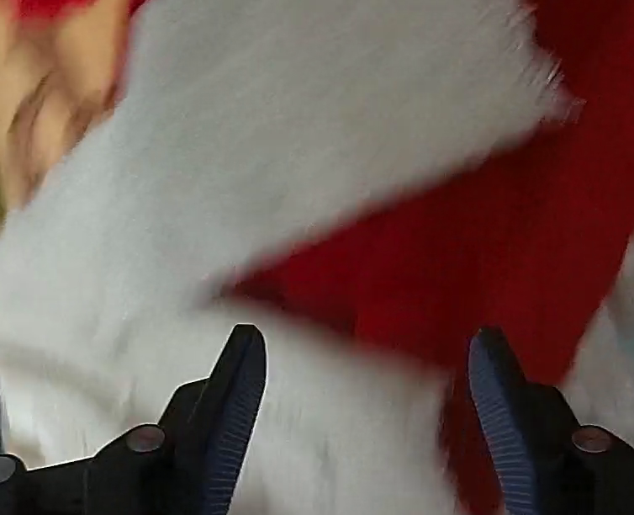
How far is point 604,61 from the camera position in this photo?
0.534 ft

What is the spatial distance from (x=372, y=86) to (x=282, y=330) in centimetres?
13.0

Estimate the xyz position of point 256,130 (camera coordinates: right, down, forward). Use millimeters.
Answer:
(-28, -57, 230)

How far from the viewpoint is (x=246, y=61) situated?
22.5 centimetres

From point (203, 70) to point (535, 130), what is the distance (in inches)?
6.30

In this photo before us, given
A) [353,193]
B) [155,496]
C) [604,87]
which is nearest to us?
[155,496]

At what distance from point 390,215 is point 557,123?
0.083 metres

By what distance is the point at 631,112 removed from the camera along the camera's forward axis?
0.523 feet

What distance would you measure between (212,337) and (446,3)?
0.695ft

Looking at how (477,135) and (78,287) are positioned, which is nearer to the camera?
(477,135)

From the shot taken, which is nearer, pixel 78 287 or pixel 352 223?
pixel 352 223

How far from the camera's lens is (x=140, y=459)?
7.6 cm

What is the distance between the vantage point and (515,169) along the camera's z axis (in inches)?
7.61

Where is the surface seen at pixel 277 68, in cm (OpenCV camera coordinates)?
(-1.8, -8.3, 21.6)

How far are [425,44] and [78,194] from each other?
0.235 metres

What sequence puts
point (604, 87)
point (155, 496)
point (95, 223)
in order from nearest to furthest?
point (155, 496) → point (604, 87) → point (95, 223)

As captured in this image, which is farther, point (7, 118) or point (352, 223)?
point (7, 118)

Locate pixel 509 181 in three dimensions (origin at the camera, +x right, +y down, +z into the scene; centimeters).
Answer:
(7.7, -3.0, 19.6)

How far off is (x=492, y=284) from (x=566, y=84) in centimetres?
8.6

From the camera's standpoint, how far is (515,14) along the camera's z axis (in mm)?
165

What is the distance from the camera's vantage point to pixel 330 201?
0.224 metres

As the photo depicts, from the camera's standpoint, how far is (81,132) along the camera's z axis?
34.4 centimetres

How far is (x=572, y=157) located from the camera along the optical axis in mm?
178
